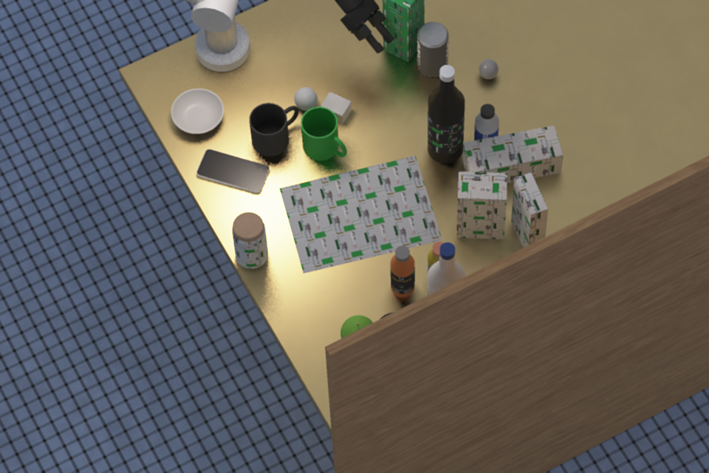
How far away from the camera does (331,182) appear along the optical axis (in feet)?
15.954

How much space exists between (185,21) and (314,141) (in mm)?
1207

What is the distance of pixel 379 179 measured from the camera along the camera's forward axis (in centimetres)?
486.4

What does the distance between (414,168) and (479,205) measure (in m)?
0.254

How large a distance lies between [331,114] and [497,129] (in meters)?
0.349

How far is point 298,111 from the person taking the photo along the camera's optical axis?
4893 mm

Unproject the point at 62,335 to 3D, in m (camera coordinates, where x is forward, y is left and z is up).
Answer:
(5.503, 0.694, -0.236)

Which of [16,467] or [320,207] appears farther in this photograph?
[16,467]

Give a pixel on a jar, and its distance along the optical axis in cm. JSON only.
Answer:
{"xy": [249, 240], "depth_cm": 466.2}

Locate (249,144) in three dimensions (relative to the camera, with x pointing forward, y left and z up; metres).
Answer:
(4.912, 0.223, 0.195)

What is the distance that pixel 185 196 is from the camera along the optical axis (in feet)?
18.629

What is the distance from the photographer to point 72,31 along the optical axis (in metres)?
5.917

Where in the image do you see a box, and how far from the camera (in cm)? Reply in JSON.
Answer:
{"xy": [528, 211], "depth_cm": 462.2}

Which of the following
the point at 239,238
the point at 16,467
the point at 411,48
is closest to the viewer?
the point at 239,238

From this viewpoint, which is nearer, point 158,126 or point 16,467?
point 158,126

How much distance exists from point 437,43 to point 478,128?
21.2cm

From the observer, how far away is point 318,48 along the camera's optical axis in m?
5.024

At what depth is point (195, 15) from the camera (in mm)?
4839

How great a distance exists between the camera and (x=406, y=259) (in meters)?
4.611
